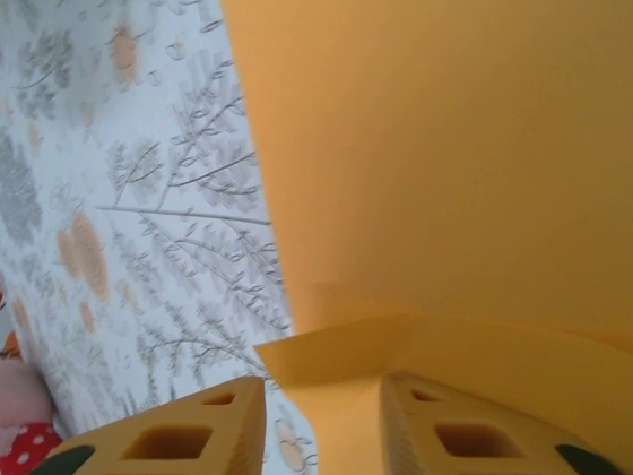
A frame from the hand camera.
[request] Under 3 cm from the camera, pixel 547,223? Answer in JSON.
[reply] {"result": false}
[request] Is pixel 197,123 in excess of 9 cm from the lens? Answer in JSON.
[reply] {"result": true}
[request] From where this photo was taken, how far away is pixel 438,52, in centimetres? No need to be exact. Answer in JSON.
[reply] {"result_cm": 7}
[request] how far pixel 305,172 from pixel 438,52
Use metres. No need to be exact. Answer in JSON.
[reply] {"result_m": 0.04}
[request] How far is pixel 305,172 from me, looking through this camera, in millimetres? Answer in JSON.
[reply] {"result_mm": 95}
